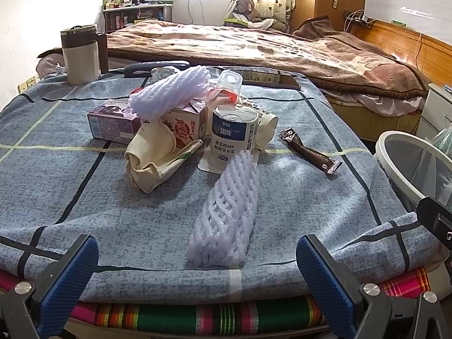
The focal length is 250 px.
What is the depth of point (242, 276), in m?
0.14
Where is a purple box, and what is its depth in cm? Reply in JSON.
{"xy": [112, 121], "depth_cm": 27.7}
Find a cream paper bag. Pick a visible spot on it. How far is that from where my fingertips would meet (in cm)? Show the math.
Where the fingertips would meet: pixel (195, 231), depth ≈ 13.1 cm
Cream paper bag: pixel (152, 155), depth ≈ 22.2 cm
Ahead = object depth − fingertip depth = 22.2 − 13.1 = 9.1 cm
Right of the fingertips ≈ -4.0 cm
Down from the fingertips ≈ -4.6 cm
Distance = √(ahead² + right² + down²) = √(9.1² + (-4.0)² + (-4.6)²) = 11.0 cm
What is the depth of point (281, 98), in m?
0.42
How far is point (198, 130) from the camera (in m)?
0.26
